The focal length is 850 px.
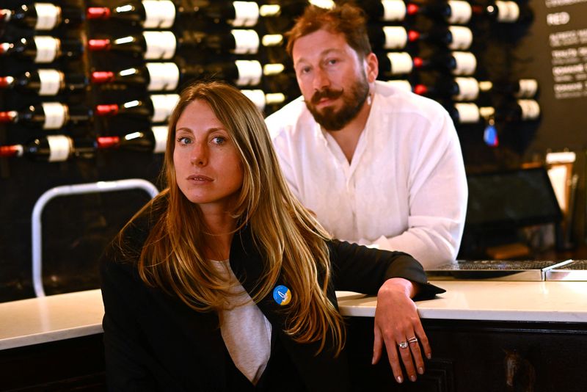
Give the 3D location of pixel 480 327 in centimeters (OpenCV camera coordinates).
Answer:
(44, 31, 199)

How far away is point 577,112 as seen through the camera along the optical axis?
224 inches

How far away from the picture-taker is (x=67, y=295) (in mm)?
2764

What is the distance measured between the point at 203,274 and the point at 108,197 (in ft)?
6.31

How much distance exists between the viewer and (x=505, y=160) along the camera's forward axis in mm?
5879

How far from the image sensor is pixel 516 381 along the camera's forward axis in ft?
6.40

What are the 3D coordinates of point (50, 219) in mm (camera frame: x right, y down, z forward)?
(-1063, 105, 3705)

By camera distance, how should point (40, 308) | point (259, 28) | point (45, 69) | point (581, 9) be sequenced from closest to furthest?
point (40, 308) < point (45, 69) < point (259, 28) < point (581, 9)

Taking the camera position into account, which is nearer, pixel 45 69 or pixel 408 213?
pixel 408 213

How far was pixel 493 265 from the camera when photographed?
8.30 feet

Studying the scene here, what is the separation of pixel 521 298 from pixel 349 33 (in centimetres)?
144

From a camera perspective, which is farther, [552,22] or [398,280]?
[552,22]

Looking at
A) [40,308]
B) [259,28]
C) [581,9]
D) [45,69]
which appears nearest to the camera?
[40,308]

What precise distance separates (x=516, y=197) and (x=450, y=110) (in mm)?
671

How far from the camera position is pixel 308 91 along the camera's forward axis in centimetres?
312

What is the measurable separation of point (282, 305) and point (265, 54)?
262 centimetres

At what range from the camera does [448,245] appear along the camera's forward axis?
2859mm

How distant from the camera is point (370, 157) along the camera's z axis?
3078 millimetres

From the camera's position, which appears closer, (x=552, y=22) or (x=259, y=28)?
(x=259, y=28)

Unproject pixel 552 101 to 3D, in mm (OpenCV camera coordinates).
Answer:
(1769, -645, 5781)

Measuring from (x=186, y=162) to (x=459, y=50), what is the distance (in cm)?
368

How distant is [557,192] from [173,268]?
12.8 ft

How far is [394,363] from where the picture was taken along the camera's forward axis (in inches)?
80.3
